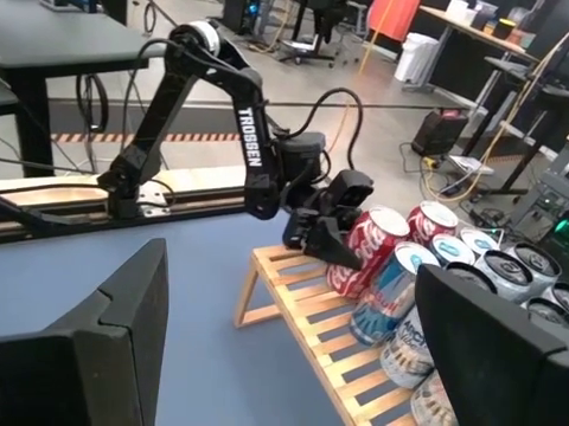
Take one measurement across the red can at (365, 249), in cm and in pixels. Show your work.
Real size ≈ 12.5 cm
Edge pixels: (334, 289), (395, 212)
Apparent size = √((395 - 334)² + (289 - 212)²) = 98 px
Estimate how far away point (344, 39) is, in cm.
586.2
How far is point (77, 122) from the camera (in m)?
2.257
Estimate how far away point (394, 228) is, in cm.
45.3
